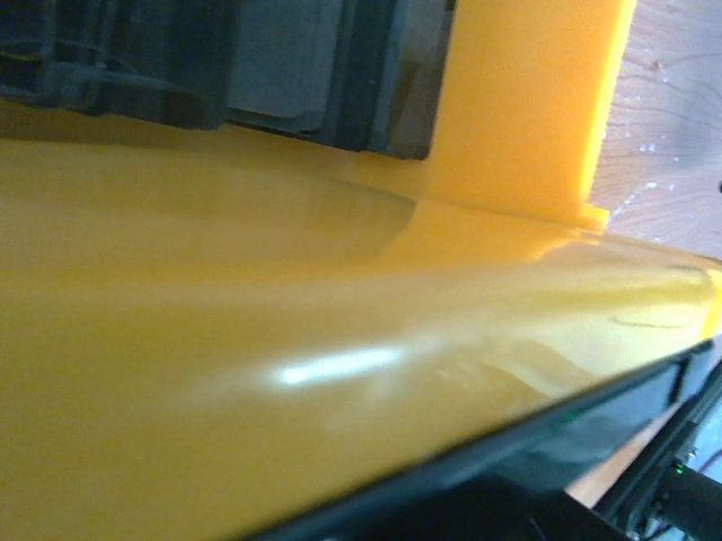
depth of the spot at pixel (138, 69): 8 cm.
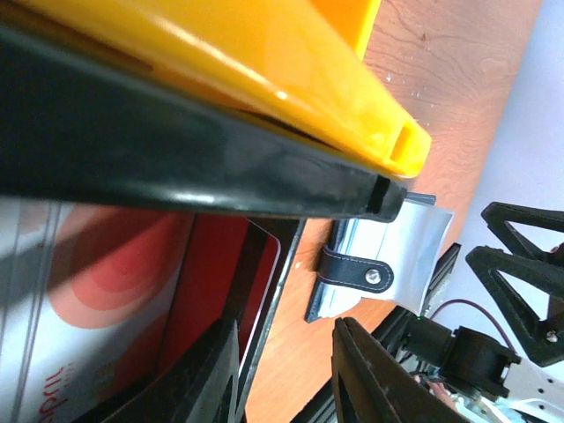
depth of the spot at pixel (392, 186): 7 cm.
